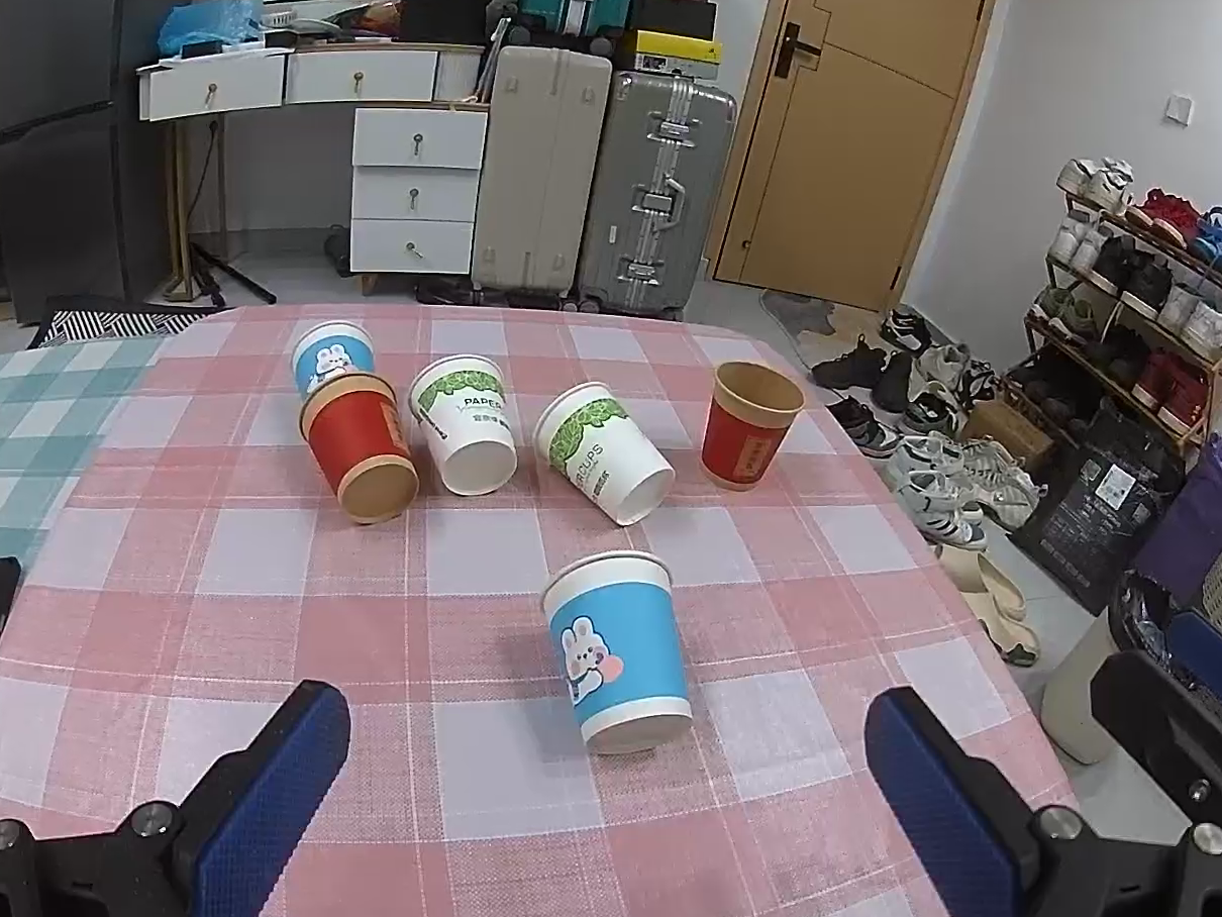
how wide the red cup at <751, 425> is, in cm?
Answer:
6.4 centimetres
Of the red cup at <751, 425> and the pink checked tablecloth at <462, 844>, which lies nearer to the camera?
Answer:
The pink checked tablecloth
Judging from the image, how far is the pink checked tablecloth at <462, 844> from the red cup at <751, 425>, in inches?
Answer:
13.6 inches
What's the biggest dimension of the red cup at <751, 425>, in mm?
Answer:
106 millimetres
